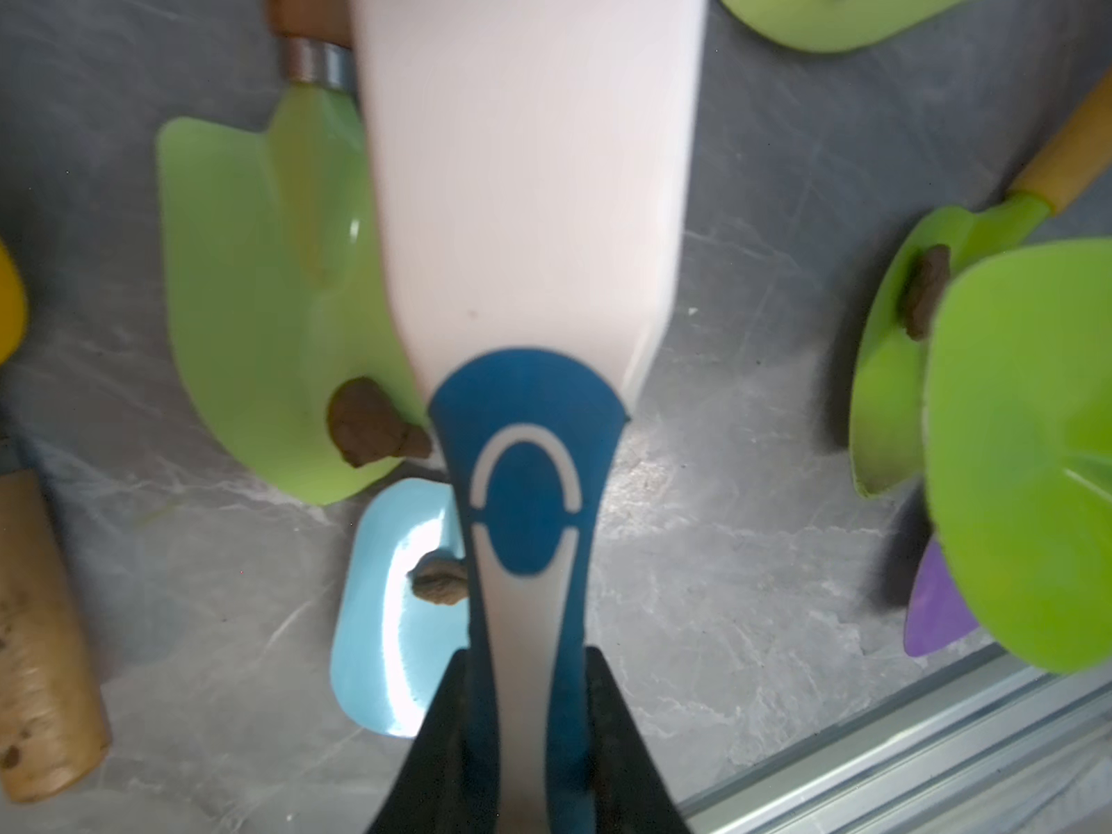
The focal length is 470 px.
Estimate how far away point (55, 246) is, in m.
0.121
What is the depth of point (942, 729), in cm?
24.4
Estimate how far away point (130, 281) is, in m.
0.125
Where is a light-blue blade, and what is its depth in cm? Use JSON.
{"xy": [384, 636], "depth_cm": 15.3}
